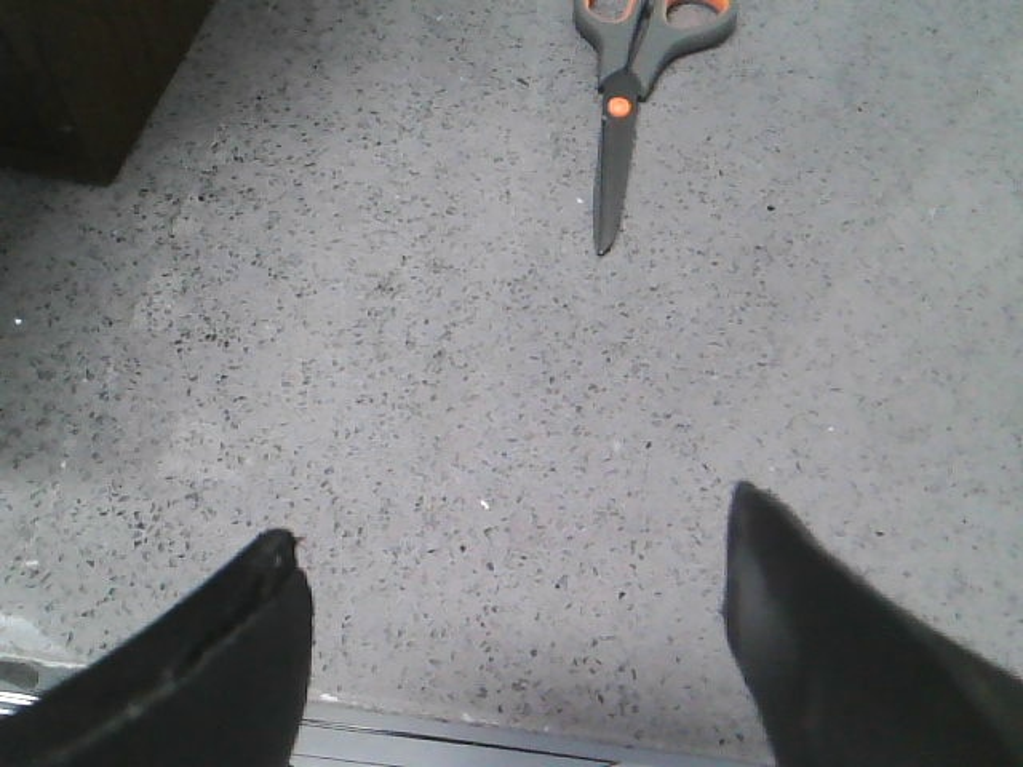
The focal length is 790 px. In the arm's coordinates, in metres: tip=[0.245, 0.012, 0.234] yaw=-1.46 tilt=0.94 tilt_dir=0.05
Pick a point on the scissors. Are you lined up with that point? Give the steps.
Scissors: at (636, 43)
Where the gripper would land if it went straight down: (490, 728)
Offset right in the picture ~ 0.069 m
Offset up in the picture ~ 0.296 m
Picture right, in the arm's axes = (cos(yaw), sin(yaw)) = (cos(-1.46), sin(-1.46)) = (0.111, -0.994)
Picture up, in the arm's axes = (-sin(yaw), cos(yaw)) = (0.994, 0.111)
Move = offset right * picture right + offset up * picture up = 0.069 * (0.111, -0.994) + 0.296 * (0.994, 0.111) = (0.302, -0.036) m
New position = tip + move = (0.245, 0.012) + (0.302, -0.036) = (0.547, -0.024) m
Length of the move = sqrt(0.302**2 + (-0.036)**2) = 0.304 m
Lined up (within 0.02 m)? 0.304 >= 0.02, so no
